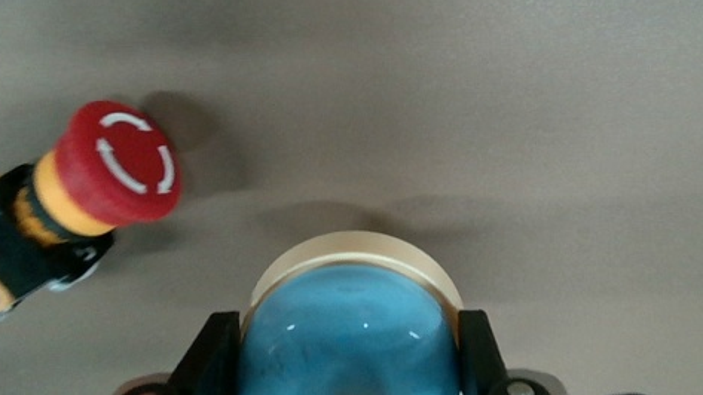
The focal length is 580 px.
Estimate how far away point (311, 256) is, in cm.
15.6
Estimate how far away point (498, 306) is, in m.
0.199
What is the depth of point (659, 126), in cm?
17.9
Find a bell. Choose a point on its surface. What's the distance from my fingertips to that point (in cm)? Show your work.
Where the fingertips would meet: pixel (347, 336), depth: about 16.4 cm
Bell: pixel (348, 355), depth: about 13.2 cm
Forward = object depth - fingertip depth = 13.2 - 16.4 = -3.2 cm
Right of the fingertips: about 0.2 cm
Down from the fingertips: about -0.7 cm
Total distance = sqrt(forward^2 + right^2 + down^2) = sqrt((-3.2)^2 + 0.2^2 + (-0.7)^2) = 3.3 cm
